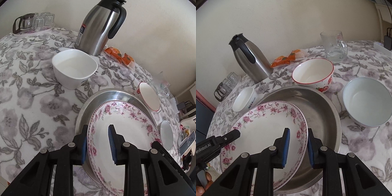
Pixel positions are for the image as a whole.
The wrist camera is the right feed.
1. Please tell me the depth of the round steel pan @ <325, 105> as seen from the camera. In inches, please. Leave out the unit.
6.3
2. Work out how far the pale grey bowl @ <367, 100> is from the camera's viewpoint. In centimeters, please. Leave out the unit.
15.6
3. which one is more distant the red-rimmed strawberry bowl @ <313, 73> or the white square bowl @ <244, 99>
white square bowl
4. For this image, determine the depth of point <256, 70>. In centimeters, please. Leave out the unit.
39.8
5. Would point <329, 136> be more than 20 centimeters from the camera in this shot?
No
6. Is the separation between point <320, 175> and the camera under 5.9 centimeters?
No
